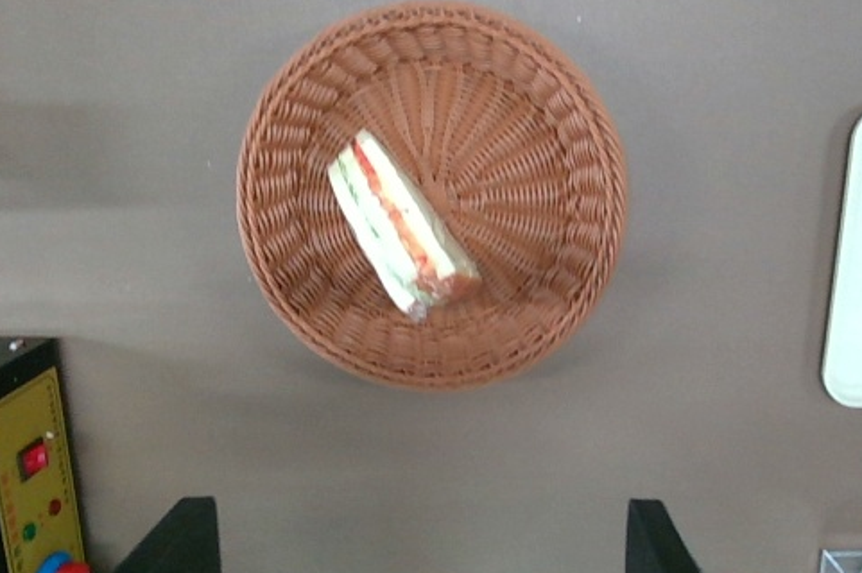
More than 20 cm wide: is that true of the basket at x=565, y=117? Return a boolean. -> True
Please estimate how far the basket at x=565, y=117 lies from the sandwich at x=400, y=224. Give it in centimetres. -> 15.4
